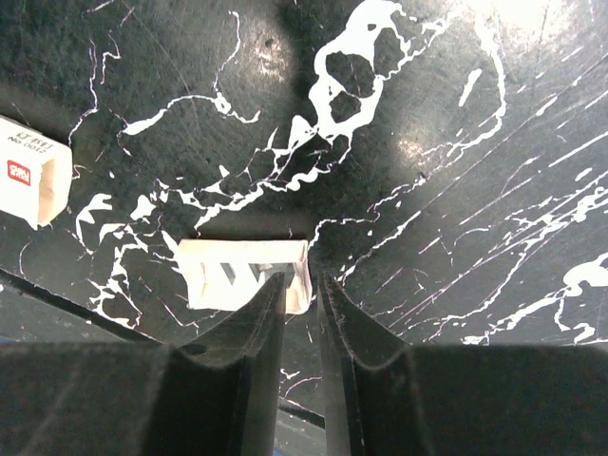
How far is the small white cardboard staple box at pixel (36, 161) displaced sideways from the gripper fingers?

8.9 cm to the left.

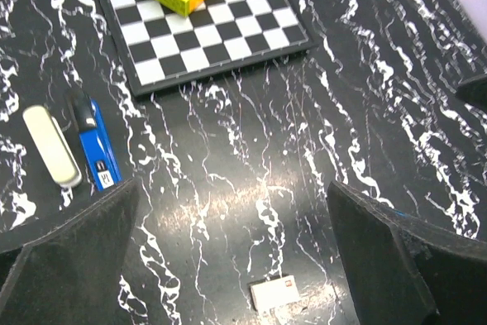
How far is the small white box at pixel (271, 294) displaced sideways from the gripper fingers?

4.5 cm to the right.

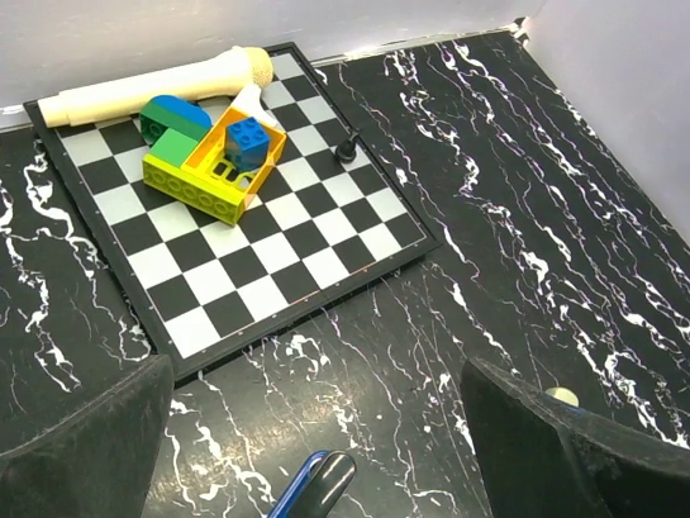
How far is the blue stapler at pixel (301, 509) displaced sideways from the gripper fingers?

1.3 cm to the left.

